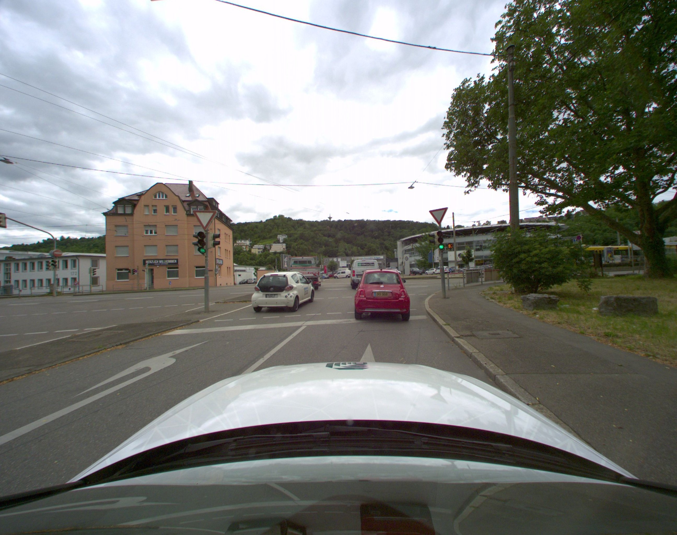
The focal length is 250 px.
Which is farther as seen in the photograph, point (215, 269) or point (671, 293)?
point (215, 269)

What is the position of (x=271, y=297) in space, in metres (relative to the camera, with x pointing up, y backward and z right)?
(-1.08, -8.71, -2.47)

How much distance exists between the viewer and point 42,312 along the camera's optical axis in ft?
37.1

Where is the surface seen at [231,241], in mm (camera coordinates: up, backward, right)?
(5235, -54360, -23963)

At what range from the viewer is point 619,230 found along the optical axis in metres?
14.7

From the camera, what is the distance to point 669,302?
7.29 metres

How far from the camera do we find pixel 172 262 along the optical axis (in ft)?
131

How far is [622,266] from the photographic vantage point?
33529 mm

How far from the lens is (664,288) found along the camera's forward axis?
10.3m

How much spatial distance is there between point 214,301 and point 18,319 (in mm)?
6494

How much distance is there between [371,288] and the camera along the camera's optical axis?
7154 mm

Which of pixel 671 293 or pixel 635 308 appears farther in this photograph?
pixel 671 293

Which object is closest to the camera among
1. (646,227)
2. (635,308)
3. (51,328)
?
(635,308)

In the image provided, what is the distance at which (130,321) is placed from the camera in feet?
26.7

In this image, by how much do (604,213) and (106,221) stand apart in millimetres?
57156

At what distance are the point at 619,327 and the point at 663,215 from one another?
16109mm

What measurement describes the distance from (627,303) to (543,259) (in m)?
3.11

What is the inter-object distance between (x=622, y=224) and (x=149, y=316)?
24184 mm

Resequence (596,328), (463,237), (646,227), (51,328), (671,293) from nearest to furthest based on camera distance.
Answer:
(596,328) → (51,328) → (671,293) → (646,227) → (463,237)

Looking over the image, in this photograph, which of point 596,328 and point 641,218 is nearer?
point 596,328

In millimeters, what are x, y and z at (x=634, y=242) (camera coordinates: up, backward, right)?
(1322, -14325, 16447)

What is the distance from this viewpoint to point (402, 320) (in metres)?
7.20

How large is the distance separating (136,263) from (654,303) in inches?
2042
